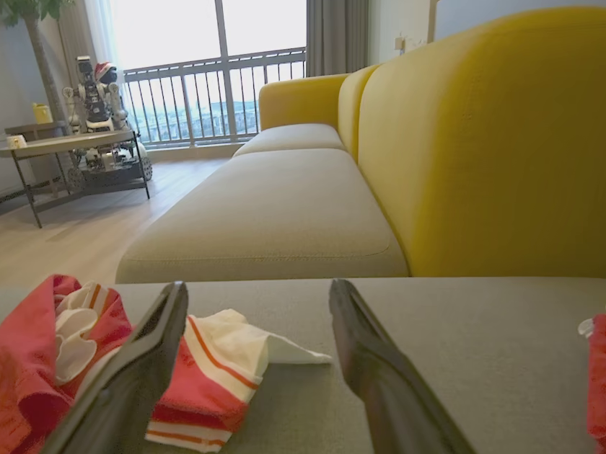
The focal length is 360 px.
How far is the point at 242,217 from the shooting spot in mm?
749

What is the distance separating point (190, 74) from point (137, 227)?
199.9cm

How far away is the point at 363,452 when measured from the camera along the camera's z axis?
230 mm

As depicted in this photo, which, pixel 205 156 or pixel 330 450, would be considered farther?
pixel 205 156

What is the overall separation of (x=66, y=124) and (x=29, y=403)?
9.220ft

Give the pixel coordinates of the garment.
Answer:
[6, 405]

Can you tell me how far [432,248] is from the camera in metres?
0.56

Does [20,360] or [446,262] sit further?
[446,262]

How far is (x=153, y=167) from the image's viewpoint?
3.00m

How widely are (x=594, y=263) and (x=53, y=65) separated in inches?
132.60

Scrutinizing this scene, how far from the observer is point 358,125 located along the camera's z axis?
4.413 feet

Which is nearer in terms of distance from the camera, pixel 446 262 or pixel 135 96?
pixel 446 262

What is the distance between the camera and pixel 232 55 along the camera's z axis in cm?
306.3

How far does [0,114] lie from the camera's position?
222.0 centimetres

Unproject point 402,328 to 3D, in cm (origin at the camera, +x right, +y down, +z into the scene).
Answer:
(9.3, 9.6, 35.3)

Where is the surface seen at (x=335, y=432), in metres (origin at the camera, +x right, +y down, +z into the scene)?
(0.022, 0.138, 0.244)

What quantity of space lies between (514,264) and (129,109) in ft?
11.55

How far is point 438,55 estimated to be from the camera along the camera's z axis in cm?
57.4
